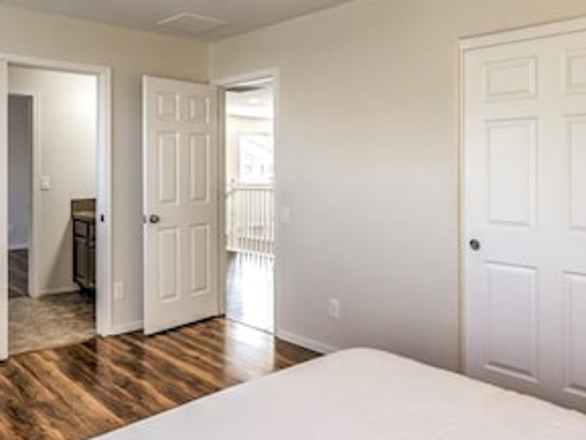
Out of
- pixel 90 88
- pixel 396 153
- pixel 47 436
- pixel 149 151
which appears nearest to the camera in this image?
pixel 47 436

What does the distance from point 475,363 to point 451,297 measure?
1.19ft

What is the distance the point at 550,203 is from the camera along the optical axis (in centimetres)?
270

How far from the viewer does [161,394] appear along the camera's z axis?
3070 millimetres

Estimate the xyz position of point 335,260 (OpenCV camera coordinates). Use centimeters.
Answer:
(28, 25, 367)

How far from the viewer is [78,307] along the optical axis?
15.9ft

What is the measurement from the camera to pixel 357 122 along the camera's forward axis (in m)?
3.44

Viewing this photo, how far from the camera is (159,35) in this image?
13.5ft

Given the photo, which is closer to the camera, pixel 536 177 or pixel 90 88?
pixel 536 177

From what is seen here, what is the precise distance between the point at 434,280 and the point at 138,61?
2.72 m

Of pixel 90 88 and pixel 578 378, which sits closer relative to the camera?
pixel 578 378

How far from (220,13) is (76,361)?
2533 mm

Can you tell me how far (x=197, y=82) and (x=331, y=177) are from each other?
1.56 m

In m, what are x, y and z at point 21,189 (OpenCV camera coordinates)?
(-3.74, -0.44, 7.09)

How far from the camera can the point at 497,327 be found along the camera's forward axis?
2929 mm

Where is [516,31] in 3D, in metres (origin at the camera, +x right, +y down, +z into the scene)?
(1.13, -0.97, 2.69)

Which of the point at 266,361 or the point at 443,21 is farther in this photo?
the point at 266,361

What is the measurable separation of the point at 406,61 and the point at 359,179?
79 centimetres

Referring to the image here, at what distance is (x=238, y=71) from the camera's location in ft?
13.8

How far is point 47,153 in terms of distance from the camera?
5.23 metres

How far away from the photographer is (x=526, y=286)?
2.82 metres

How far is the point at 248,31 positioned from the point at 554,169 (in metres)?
2.48

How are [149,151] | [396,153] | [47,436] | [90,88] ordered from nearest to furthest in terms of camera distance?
[47,436] → [396,153] → [149,151] → [90,88]
